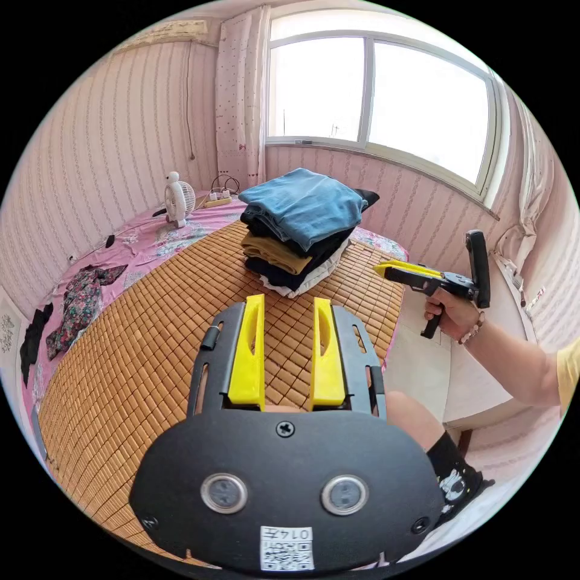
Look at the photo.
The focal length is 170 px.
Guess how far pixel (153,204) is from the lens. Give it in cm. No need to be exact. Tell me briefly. From where the picture was taken, pixel (153,204) is about 126 cm away.
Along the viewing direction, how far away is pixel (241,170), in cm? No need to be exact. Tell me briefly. The range from the camera to pixel (241,170) is 148 cm.
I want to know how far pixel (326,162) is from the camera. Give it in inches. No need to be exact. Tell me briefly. The camera sees pixel (326,162) at a depth of 46 in.
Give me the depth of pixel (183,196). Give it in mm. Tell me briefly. The distance from the camera to pixel (183,196) is 782 mm.
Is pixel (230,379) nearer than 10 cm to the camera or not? Yes.
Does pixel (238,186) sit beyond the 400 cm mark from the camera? No.
